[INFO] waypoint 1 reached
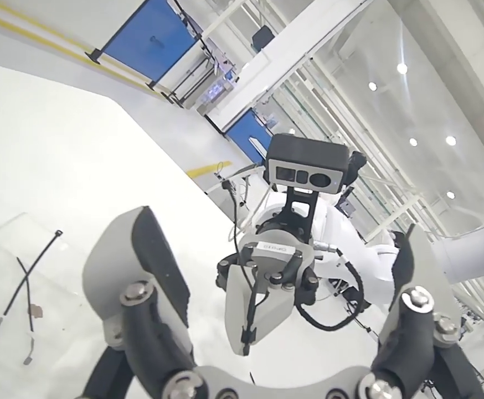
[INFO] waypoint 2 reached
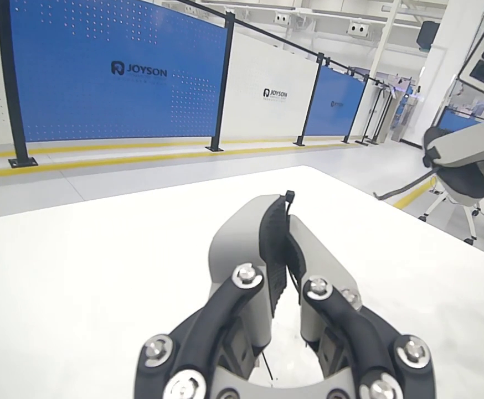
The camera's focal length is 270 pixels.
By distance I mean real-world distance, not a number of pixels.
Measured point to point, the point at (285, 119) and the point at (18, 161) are 2.48 meters apart.
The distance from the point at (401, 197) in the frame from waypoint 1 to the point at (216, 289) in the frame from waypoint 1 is 5.41 meters.
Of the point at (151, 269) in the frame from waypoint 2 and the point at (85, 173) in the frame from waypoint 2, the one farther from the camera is the point at (85, 173) in the frame from waypoint 2.
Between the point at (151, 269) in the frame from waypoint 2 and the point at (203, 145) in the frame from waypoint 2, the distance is 2.44 meters.
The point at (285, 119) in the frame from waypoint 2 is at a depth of 3.19 meters.
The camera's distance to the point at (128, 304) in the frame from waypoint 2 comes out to 0.28 meters.
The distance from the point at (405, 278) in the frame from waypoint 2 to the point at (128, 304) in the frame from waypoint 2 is 0.38 meters.
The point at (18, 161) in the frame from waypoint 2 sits 1.64 meters from the camera.
